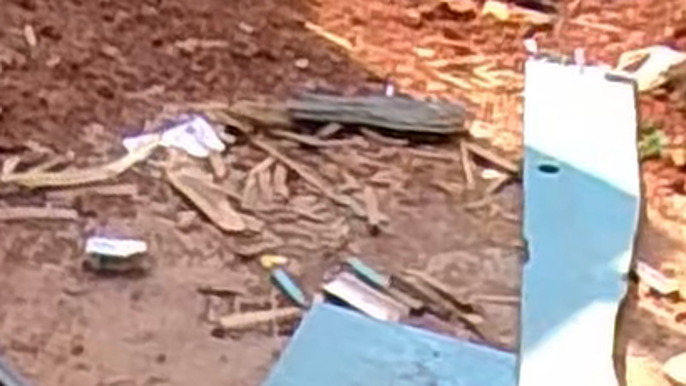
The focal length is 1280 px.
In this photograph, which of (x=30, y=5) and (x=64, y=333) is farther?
(x=30, y=5)

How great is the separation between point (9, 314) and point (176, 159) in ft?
0.911

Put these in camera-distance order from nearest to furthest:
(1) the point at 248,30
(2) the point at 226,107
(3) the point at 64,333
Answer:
(3) the point at 64,333
(2) the point at 226,107
(1) the point at 248,30

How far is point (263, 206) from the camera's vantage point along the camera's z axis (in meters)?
1.221

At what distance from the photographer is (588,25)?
5.926 ft

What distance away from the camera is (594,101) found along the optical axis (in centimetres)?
162.2

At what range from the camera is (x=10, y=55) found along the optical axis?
138.7cm

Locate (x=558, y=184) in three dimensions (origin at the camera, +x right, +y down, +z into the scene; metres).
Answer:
(0.220, -0.009, 1.301)

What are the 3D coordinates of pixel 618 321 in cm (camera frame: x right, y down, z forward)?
(24.2, 11.3, 110.8)

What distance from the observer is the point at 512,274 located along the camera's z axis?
45.36 inches

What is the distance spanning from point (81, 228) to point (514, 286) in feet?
1.273

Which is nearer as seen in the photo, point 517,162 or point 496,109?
point 517,162

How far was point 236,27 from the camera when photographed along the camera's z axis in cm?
151.2

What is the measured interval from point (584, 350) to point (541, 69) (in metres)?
0.662

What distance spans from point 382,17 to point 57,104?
1.659ft

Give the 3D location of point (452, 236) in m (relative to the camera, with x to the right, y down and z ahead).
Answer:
(0.103, 0.041, 1.201)

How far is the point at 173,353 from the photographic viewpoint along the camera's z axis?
101.0 cm

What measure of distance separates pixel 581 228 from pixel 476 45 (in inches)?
19.37

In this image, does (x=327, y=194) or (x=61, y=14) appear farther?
(x=61, y=14)

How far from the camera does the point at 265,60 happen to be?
4.769ft

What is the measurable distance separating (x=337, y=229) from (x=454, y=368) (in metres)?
0.233

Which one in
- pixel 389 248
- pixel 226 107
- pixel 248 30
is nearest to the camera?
pixel 389 248

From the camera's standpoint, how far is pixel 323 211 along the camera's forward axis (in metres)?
1.223
